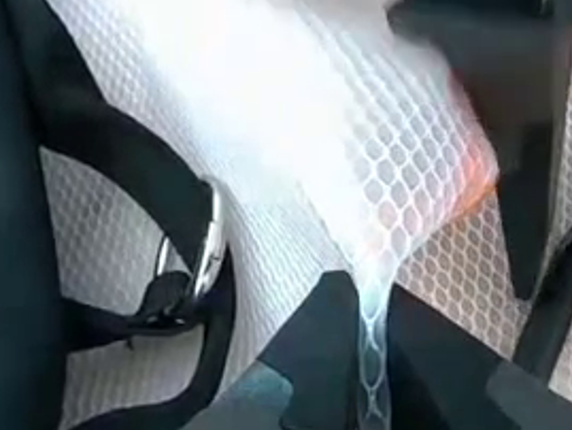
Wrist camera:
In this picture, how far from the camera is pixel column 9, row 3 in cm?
16.7 centimeters
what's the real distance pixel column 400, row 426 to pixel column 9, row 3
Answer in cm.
14.1 centimeters
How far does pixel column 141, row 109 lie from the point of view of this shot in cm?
17.7 centimeters
